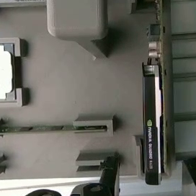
How much farther the spot at (58,146) is than the gpu at (153,138) from the camera: 3.4 inches.
How much farther the spot at (72,91) is than the spot at (149,35) from the camera: 3.0 inches.
The scene depth at the spot at (171,106) is 10.7 inches.
The distance between the lens and the spot at (23,45) is 11.2 inches.
Measured from the camera, the spot at (74,174) is 11.4 inches away.
The estimated distance from the spot at (23,45) to the spot at (74,174) is 5.3 inches.
The image puts the spot at (19,120) at a depth of 11.5 inches.
